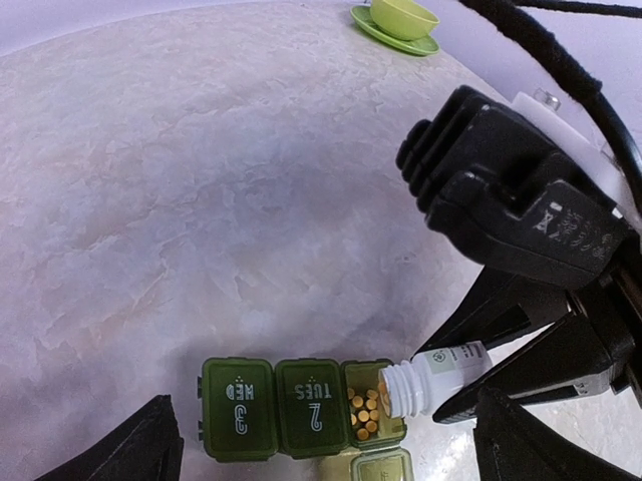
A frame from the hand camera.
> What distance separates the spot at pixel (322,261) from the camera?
Approximately 20.4cm
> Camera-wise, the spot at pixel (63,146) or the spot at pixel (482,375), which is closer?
The spot at pixel (482,375)
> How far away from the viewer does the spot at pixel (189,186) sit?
Approximately 20.4cm
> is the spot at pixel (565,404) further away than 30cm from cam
Nope
